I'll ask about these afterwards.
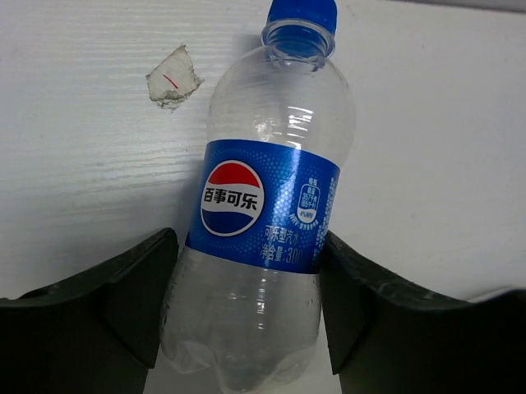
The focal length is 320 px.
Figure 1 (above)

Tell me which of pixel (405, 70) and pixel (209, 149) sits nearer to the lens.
Pixel (209, 149).

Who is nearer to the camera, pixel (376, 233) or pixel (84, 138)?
Pixel (84, 138).

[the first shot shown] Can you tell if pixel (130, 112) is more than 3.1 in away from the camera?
Yes.

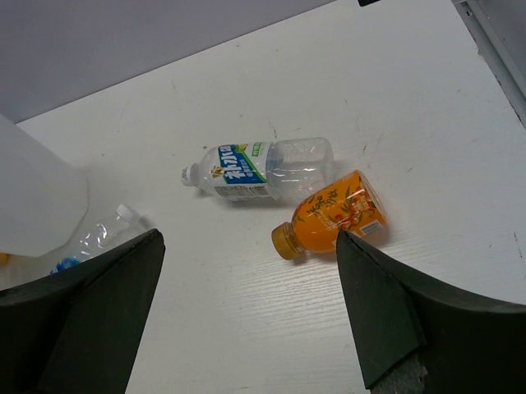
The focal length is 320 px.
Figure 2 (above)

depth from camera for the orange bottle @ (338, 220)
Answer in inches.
12.3 in.

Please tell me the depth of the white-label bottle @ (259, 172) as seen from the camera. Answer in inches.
14.3 in.

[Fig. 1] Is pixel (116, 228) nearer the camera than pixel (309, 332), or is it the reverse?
Pixel (309, 332).

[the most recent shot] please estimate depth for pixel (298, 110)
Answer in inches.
18.0 in.

